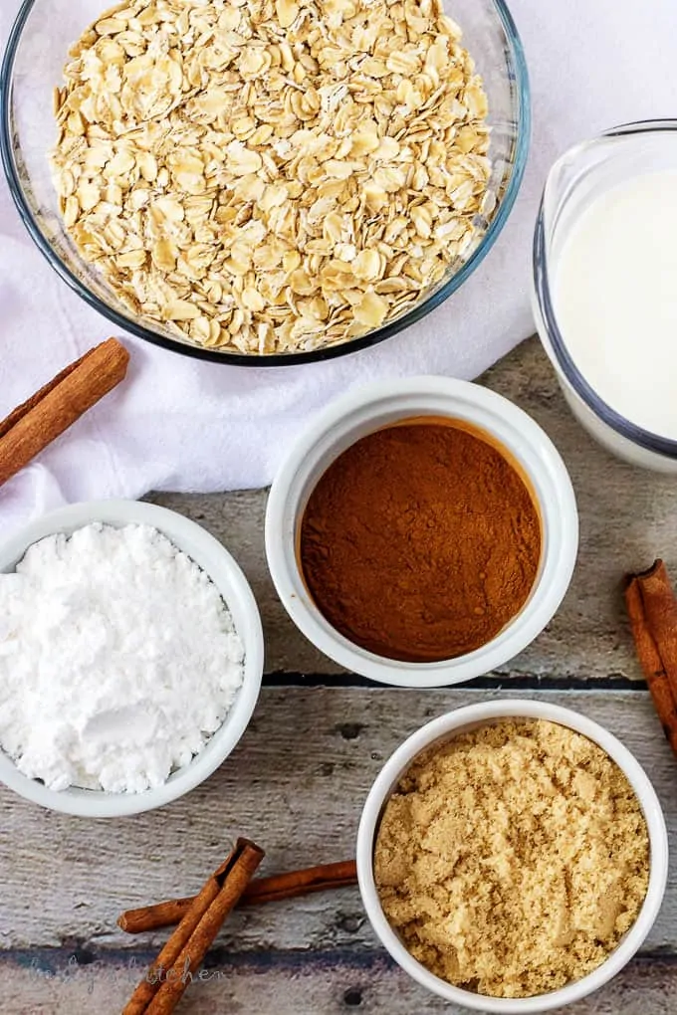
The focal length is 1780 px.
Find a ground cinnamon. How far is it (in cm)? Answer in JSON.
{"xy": [420, 540], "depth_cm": 52.2}
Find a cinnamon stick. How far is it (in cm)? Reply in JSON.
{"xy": [250, 897], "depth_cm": 54.6}
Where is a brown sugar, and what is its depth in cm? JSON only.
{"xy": [513, 858], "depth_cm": 50.9}
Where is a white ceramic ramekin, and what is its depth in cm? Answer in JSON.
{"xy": [378, 416], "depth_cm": 52.3}
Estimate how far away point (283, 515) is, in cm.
51.6
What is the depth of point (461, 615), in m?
0.524
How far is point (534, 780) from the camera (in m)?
0.512
